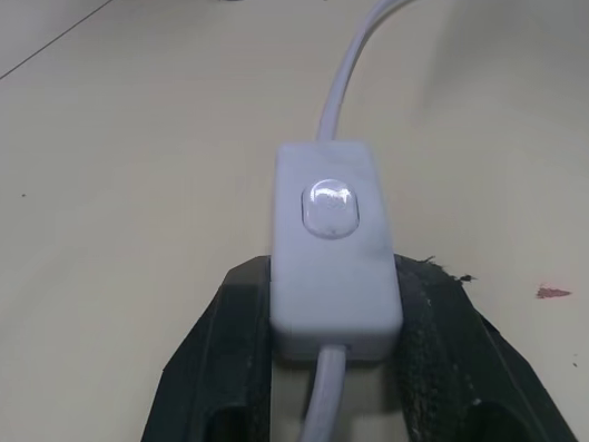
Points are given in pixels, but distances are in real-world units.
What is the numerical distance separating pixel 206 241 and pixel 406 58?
101mm

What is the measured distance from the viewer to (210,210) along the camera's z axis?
12.0cm

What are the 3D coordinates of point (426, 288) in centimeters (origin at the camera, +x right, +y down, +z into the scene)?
(2.5, 1.3, 8.2)

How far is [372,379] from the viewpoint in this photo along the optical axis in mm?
81

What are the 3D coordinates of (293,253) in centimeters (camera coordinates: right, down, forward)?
(0.0, 0.6, 8.6)

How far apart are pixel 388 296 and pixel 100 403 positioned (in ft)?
0.214

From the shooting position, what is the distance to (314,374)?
83mm

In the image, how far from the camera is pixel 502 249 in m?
0.102

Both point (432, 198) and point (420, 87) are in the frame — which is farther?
point (420, 87)

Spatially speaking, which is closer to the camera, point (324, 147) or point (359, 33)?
point (324, 147)

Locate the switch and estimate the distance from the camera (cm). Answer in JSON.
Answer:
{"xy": [333, 239], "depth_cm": 8.8}

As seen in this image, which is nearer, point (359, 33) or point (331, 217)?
point (331, 217)

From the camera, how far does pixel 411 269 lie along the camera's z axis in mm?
88

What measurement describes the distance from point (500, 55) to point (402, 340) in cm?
12.1

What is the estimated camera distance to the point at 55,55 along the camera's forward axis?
0.684 ft

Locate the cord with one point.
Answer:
[337, 86]

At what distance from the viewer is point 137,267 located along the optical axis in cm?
11.5

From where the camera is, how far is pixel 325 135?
0.139 metres
